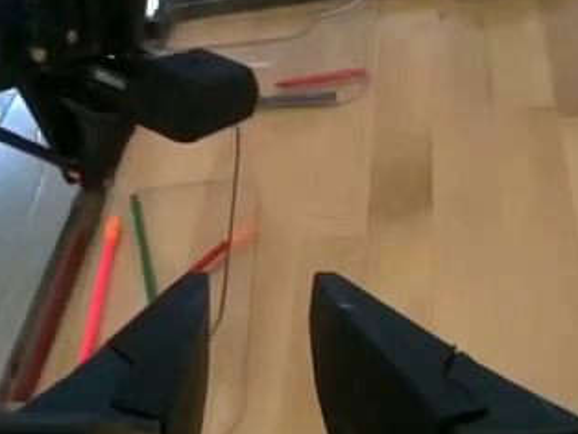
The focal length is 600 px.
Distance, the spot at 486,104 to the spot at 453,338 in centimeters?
21.5cm

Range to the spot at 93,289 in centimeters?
48.5cm

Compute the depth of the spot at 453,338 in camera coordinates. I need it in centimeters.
40.4cm

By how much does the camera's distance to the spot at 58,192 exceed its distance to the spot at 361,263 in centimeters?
9.8cm

